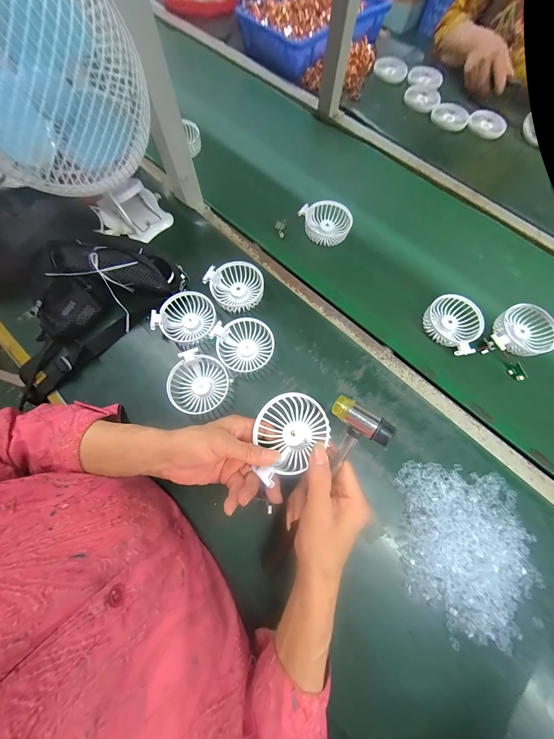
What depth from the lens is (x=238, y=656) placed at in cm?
23.5

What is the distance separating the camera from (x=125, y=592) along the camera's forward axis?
0.649 ft

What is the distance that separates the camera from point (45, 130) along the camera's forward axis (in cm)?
25.6

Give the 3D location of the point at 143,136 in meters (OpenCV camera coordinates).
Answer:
(-0.183, -0.321, 0.331)

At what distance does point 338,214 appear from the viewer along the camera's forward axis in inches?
18.47

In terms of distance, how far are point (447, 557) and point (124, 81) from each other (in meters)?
0.706

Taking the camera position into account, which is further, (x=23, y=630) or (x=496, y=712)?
(x=496, y=712)

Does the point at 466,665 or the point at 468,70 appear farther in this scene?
the point at 468,70

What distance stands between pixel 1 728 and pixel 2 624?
44mm

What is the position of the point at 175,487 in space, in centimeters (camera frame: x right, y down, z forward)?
(-14.0, 16.2, 33.0)

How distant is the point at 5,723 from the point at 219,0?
140.2 centimetres

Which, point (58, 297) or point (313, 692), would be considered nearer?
point (313, 692)

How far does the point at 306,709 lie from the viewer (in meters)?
0.200

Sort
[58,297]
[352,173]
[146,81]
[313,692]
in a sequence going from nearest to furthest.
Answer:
[313,692] < [146,81] < [58,297] < [352,173]

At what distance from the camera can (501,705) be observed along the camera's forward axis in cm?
28.5

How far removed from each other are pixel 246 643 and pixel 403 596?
0.206 meters

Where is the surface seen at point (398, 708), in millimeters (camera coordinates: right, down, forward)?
(144, 403, 286)

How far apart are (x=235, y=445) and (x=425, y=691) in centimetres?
37.9

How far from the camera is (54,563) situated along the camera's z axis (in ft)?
0.601

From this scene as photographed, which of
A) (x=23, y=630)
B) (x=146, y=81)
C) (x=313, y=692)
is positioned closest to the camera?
(x=23, y=630)

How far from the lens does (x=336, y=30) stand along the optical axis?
1.519ft

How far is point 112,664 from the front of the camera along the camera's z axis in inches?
6.55

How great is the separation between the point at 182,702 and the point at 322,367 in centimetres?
36.2
